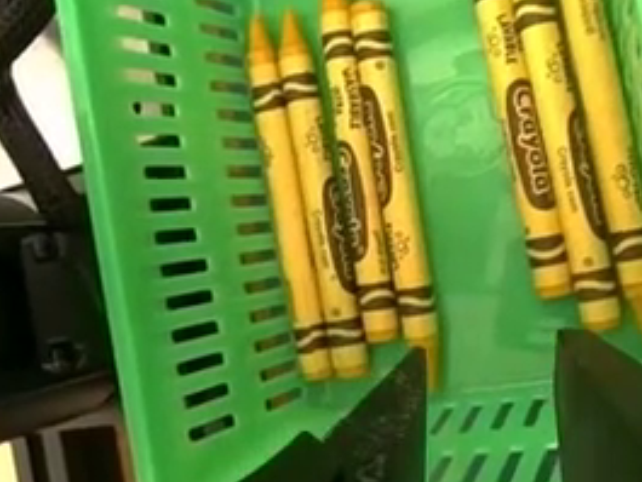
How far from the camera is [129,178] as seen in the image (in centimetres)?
16.8

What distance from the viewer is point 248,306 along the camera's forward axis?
0.619ft

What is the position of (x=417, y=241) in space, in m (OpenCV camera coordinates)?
(0.023, 0.000, 0.182)

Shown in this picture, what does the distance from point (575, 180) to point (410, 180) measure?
3.9cm

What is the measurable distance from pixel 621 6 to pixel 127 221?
0.354ft

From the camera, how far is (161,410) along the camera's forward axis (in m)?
0.166

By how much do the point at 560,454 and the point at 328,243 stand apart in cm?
10.0

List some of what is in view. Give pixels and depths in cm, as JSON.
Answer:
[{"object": "green basket", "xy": [132, 173], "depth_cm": 16.8}]

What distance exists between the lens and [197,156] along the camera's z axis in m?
0.185

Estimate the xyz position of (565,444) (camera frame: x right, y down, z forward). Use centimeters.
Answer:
(3.1, 2.5, 9.6)

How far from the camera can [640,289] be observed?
15.9cm

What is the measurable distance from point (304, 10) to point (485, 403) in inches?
4.17

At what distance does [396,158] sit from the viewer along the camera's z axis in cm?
18.2

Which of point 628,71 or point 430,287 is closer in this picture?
point 628,71

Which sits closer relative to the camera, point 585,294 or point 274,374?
point 585,294

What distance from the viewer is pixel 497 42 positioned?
0.557 feet

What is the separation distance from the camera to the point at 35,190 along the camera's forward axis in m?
0.174
